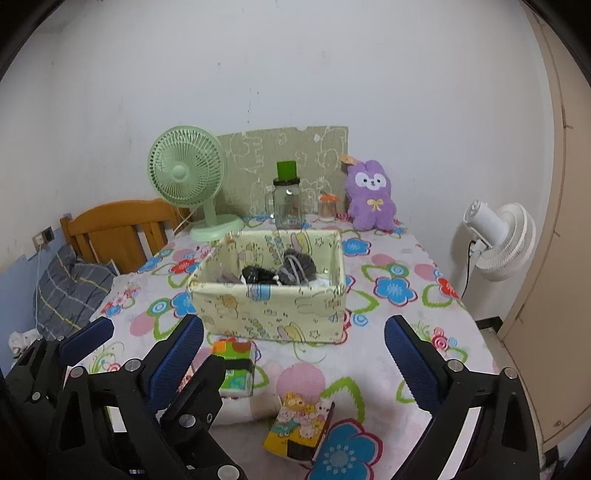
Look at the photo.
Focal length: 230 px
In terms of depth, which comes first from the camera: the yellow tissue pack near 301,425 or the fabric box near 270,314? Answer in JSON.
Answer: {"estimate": "yellow tissue pack"}
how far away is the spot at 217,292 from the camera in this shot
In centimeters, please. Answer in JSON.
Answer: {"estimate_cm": 25.6}
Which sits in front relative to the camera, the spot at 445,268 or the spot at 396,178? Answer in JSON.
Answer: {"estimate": "spot at 396,178"}
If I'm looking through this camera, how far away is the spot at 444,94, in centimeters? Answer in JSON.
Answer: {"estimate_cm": 49.4}
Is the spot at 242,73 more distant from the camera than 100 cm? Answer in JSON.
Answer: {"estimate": false}
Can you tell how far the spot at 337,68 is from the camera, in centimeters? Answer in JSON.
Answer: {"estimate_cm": 50.8}
